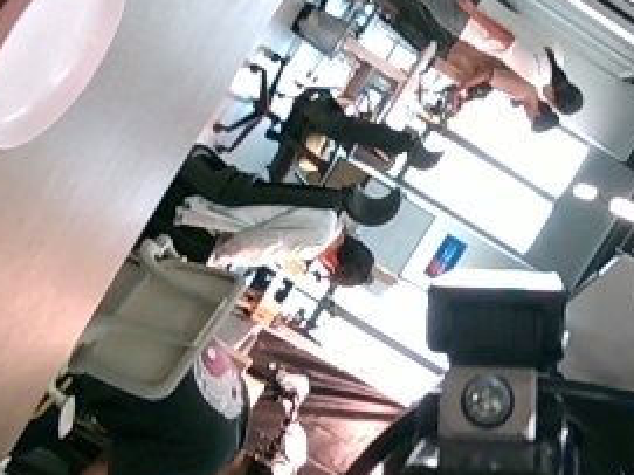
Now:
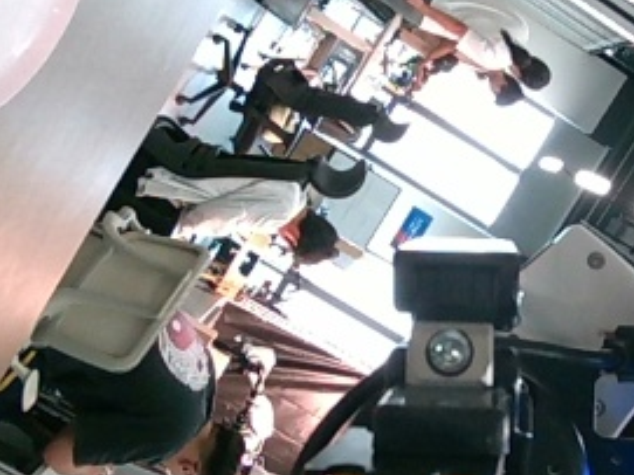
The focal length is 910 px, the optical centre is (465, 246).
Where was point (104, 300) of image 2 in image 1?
[139, 327]
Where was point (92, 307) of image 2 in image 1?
[128, 334]
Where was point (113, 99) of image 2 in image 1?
[150, 127]
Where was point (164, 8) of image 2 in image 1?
[202, 37]
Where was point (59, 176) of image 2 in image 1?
[96, 204]
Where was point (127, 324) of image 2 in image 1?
[162, 351]
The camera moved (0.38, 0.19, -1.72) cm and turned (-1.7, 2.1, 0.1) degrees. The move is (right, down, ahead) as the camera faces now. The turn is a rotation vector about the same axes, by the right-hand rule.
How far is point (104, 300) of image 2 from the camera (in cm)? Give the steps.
In image 1: (139, 327)
Lens distortion: small
Without the rotation = (139, 327) rotated by (1.7, -2.1, -0.1) degrees = (102, 301)
Parallax in x = 102 - 104 = -2 px, too small to triangulate
Estimated depth ~ 213.5 cm
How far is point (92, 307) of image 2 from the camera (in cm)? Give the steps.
In image 1: (128, 334)
Lens distortion: small
Without the rotation = (128, 334) rotated by (1.7, -2.1, -0.1) degrees = (91, 309)
Parallax in y = 309 - 307 = 2 px, too small to triangulate
Estimated depth ~ 212.2 cm
